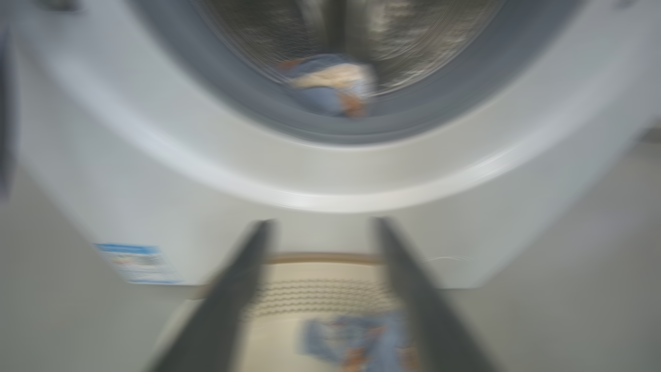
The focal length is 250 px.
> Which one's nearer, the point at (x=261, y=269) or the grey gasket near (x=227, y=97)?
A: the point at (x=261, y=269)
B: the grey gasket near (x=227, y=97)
A
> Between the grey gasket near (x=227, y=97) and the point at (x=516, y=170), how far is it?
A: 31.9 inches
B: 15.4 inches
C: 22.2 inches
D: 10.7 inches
D
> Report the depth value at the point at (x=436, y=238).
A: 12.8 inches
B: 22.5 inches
A
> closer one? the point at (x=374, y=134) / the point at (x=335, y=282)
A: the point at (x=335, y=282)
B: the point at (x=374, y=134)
B
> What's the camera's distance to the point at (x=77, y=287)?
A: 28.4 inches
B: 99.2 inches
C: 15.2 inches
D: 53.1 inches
C
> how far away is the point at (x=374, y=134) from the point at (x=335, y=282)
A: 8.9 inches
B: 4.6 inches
A
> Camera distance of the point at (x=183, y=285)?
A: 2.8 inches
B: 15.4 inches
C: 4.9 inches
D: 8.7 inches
B
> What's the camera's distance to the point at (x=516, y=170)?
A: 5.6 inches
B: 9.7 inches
B
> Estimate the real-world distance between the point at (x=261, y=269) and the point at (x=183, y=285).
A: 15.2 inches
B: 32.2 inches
A
